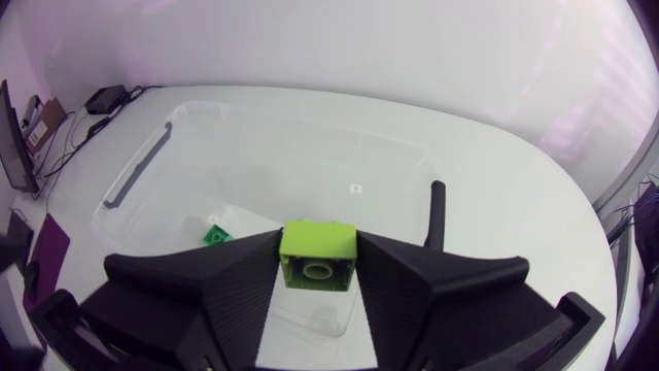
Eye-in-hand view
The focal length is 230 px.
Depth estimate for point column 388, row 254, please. 7.9 cm from the camera.
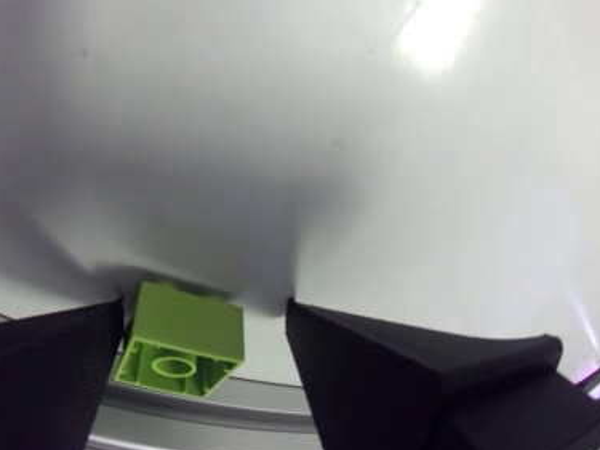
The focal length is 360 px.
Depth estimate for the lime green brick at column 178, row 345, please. 8.7 cm from the camera.
